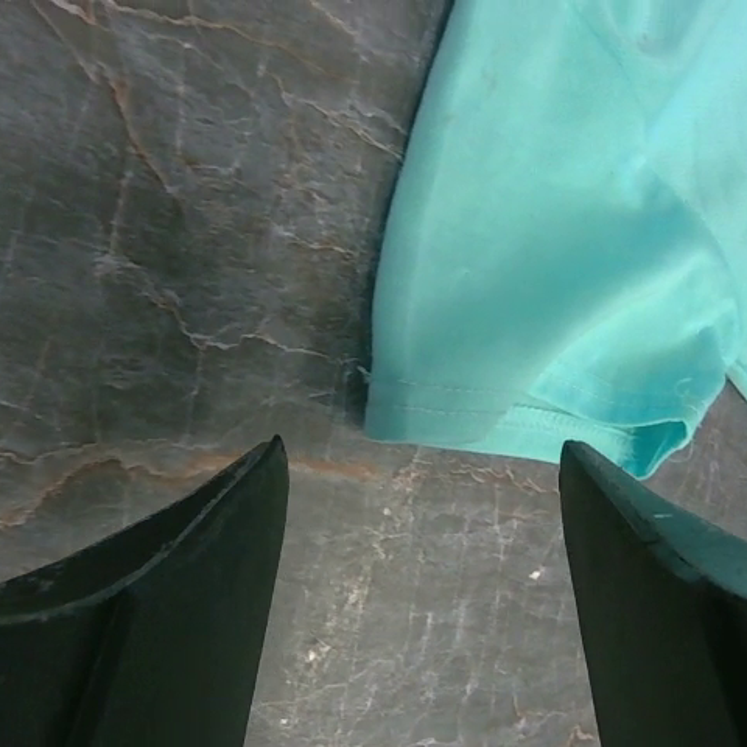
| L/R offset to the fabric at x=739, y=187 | Right by 12.0 cm. |
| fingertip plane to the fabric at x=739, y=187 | 13.6 cm. |
